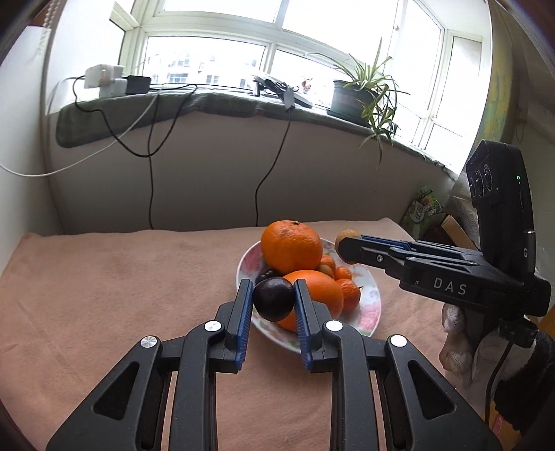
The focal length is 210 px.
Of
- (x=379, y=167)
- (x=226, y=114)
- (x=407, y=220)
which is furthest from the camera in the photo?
(x=407, y=220)

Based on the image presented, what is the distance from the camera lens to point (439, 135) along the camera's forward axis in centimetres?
142.7

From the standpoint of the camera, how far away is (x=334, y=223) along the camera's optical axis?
42.1cm

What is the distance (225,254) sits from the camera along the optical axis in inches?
11.47

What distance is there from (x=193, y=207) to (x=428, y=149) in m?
2.190

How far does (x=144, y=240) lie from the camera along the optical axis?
270 mm

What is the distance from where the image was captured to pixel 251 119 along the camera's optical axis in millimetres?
375

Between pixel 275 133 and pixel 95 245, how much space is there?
39.2 centimetres

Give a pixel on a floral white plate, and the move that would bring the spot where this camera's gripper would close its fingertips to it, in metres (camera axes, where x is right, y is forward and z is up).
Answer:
[369,314], offset (0.115, 0.092, -0.065)

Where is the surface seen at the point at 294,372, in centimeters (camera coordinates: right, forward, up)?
(2.1, 17.7, -14.0)

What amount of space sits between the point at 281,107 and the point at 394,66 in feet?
5.038

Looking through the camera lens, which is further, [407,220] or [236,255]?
[407,220]

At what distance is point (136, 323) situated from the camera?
0.176m

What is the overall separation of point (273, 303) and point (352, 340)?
5.2 cm

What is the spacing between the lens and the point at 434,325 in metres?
0.242

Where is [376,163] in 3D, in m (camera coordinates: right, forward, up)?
(0.309, 0.568, 0.201)

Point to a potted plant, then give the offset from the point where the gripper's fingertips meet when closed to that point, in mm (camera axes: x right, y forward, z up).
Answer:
[361,97], offset (229, 313, 383)

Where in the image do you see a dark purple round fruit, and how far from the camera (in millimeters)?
(273,298), 112 millimeters

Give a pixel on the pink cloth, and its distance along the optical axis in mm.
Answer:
(121,284), 204 mm

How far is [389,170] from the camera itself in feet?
2.002

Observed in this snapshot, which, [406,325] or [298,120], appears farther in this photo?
[298,120]
